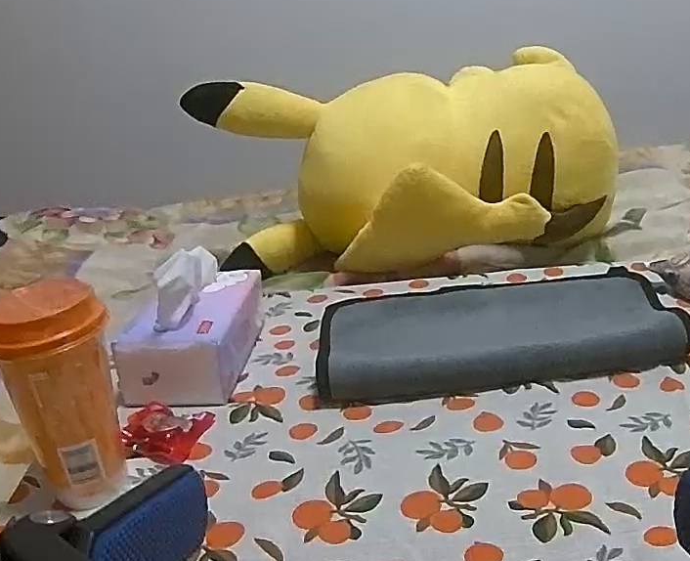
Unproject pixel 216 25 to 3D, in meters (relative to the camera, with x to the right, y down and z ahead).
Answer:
(-0.351, -0.666, 1.818)

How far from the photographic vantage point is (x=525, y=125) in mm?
815

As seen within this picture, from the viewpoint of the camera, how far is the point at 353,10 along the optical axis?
1.80 metres

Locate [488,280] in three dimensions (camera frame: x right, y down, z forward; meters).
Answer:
(0.149, 0.000, 0.752)

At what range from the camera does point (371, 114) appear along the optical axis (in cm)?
83.0

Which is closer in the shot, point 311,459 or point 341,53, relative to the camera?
point 311,459

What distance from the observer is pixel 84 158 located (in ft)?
6.39

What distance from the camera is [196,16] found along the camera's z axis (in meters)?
1.81

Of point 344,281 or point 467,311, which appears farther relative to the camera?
point 344,281

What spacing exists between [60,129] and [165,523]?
200.9 centimetres

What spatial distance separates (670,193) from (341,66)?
106.1 cm

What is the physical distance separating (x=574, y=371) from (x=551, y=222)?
31.6cm

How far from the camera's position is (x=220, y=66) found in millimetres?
1855

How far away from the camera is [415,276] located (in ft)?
2.72

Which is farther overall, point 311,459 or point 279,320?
point 279,320

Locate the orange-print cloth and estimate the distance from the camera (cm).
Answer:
(439,505), 41.9 cm

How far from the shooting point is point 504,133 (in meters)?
0.82

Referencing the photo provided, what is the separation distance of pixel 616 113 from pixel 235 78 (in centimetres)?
103.9
